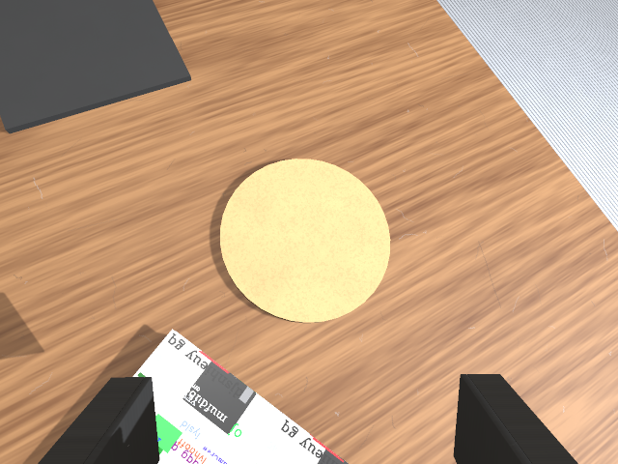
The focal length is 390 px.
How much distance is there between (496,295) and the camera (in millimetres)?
224

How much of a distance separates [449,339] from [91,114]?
0.782 feet

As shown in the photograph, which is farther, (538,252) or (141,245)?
(538,252)

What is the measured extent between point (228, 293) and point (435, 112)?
18.0 centimetres

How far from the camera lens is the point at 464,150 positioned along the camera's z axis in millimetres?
255

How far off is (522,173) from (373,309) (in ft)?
0.463

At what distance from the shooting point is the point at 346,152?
0.790 ft

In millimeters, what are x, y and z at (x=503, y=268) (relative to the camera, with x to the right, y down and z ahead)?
(116, 22, 231)

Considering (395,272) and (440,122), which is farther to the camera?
(440,122)

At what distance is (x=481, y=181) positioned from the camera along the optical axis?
0.249 meters

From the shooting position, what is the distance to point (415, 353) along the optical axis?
0.206m

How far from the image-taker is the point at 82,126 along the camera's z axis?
0.220m

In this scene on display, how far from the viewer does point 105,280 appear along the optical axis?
19.4 centimetres

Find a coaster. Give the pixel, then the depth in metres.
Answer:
(304, 241), 0.213 metres

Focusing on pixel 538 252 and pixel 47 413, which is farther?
pixel 538 252

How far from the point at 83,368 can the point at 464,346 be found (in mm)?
192

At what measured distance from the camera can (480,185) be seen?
0.813ft

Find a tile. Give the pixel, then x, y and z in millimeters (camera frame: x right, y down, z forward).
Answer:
(80, 57), at (-135, -103, 229)

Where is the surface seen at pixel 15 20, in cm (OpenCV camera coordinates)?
(-17.4, -12.6, 23.1)
